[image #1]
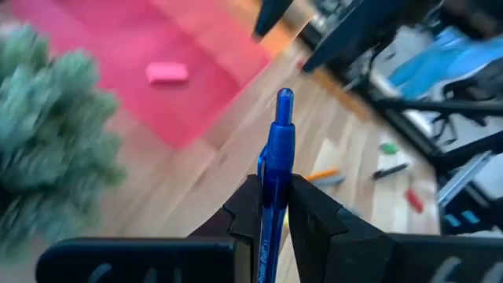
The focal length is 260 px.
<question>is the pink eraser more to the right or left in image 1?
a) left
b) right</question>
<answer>a</answer>
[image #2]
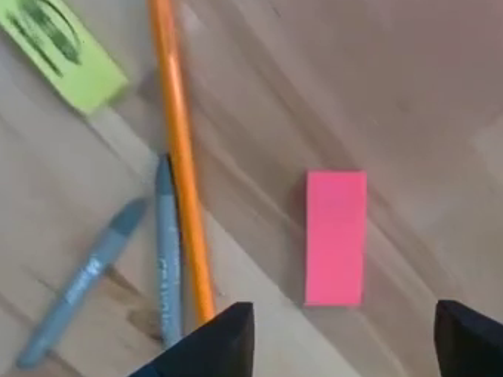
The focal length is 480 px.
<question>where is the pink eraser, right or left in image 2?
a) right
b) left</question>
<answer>a</answer>
